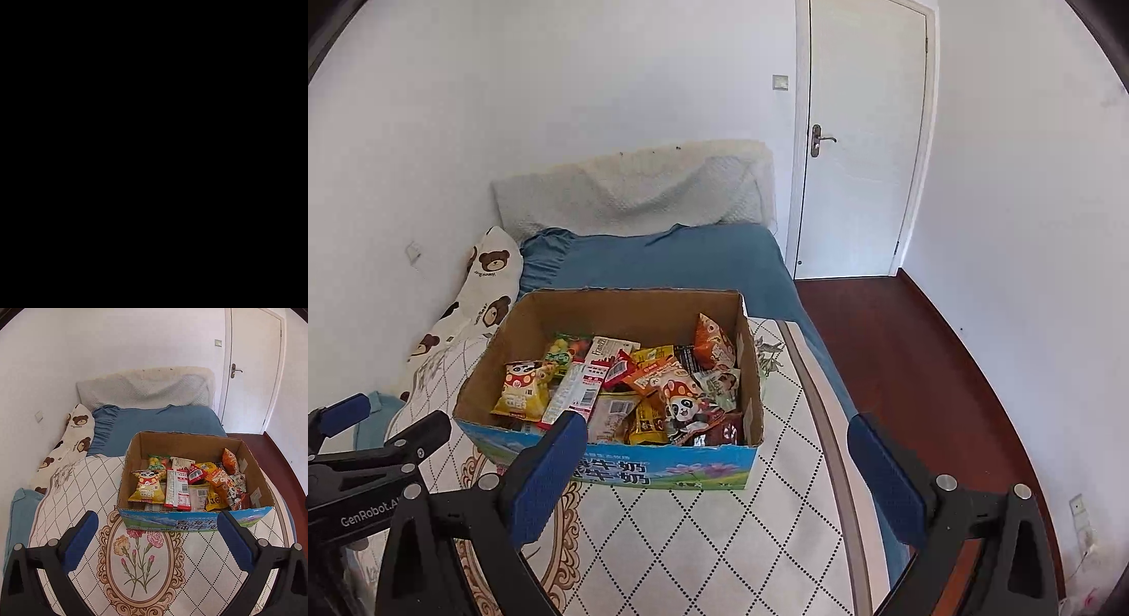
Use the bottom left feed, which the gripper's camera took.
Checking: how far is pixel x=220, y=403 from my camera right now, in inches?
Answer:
Its depth is about 62.4in.
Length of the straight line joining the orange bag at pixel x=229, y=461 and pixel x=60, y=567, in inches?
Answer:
That's roughly 17.4in.
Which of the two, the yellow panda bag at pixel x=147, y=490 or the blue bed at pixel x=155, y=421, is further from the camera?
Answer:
The blue bed is further away.
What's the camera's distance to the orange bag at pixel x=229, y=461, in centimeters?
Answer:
Maybe 39.1cm.
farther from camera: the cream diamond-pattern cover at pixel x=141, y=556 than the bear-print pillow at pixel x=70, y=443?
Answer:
No.
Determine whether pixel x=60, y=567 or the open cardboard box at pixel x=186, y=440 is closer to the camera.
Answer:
Pixel x=60, y=567 is in front.
